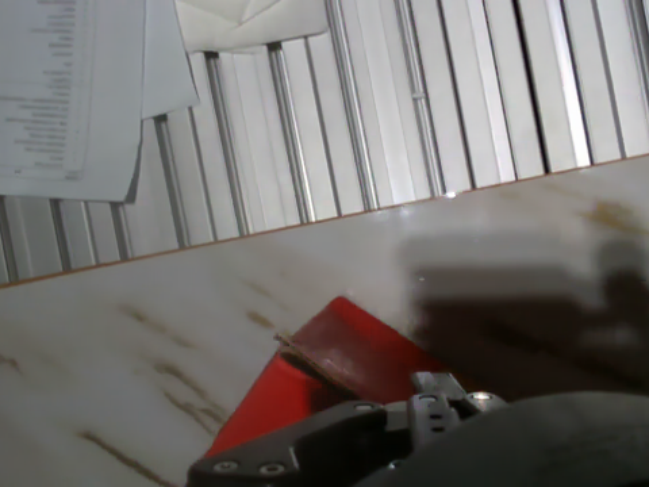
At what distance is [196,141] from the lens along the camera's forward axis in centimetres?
42.7

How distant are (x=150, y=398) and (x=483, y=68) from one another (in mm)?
318

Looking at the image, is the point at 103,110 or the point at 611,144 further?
the point at 103,110

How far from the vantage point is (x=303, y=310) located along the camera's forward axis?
415mm

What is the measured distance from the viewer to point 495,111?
390 mm

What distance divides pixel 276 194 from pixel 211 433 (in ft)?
0.567

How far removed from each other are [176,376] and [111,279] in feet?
0.273

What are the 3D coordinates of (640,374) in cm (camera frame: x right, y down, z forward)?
(19.6, 8.1, 37.9)

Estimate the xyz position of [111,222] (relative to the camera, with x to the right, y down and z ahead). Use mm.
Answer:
(-152, -15, 439)

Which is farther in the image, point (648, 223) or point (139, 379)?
point (139, 379)

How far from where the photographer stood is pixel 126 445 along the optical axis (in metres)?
0.438

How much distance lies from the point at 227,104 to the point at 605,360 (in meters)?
0.298

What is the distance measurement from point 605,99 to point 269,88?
0.214 m

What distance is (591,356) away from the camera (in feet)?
1.258

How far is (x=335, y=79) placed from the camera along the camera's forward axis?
16.05 inches

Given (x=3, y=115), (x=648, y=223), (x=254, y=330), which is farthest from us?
(x=3, y=115)

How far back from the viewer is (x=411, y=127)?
1.310 feet

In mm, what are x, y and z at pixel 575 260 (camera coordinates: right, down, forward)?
(157, 11, 383)

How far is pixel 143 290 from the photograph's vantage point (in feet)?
1.421

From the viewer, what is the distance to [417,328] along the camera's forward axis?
0.402 metres

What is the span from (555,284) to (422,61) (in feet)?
0.545

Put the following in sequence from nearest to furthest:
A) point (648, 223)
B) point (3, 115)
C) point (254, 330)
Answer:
point (648, 223)
point (254, 330)
point (3, 115)
